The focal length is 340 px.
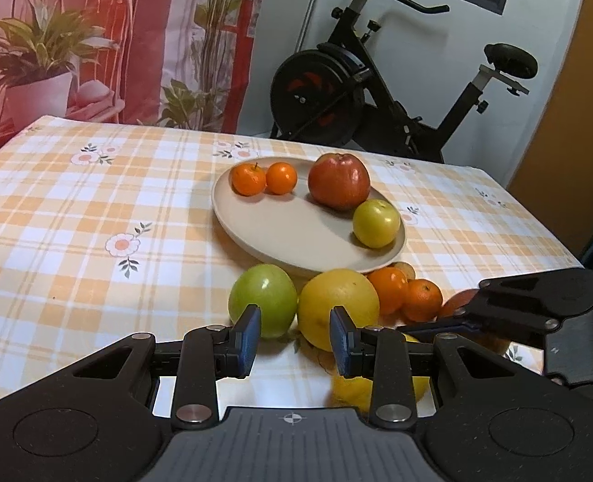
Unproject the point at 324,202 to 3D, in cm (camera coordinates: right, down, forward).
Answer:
(3.0, -4.1, 35.9)

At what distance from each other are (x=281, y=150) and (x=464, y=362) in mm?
440

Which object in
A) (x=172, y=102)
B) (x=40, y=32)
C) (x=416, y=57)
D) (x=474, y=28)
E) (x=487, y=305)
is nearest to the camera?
(x=487, y=305)

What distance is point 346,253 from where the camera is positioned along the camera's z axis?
0.320 metres

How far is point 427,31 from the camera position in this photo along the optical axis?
1.213m

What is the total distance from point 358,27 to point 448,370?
4.749 ft

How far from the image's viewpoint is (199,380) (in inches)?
2.86

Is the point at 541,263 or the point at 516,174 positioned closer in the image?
the point at 541,263

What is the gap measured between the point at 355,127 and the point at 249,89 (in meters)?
0.544

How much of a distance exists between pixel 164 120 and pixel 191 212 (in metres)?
0.587

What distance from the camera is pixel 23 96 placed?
0.389m

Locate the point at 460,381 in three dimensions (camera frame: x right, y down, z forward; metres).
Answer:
(0.038, 0.033, 0.067)

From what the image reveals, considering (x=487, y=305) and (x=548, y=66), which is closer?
(x=487, y=305)

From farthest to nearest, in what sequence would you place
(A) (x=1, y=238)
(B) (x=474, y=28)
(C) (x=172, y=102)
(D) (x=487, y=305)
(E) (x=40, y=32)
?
(B) (x=474, y=28), (C) (x=172, y=102), (E) (x=40, y=32), (A) (x=1, y=238), (D) (x=487, y=305)

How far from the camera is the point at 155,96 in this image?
713 millimetres

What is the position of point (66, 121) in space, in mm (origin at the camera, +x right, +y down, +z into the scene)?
(-368, -189, 426)

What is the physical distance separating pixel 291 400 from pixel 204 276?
0.120 metres

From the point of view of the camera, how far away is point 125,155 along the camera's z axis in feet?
1.240

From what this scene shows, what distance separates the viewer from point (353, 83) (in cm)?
122.7

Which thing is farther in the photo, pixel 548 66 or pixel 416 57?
pixel 416 57

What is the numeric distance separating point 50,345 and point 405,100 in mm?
1578

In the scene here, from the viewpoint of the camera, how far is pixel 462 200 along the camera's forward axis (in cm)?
49.5

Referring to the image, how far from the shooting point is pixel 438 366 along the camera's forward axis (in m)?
0.088
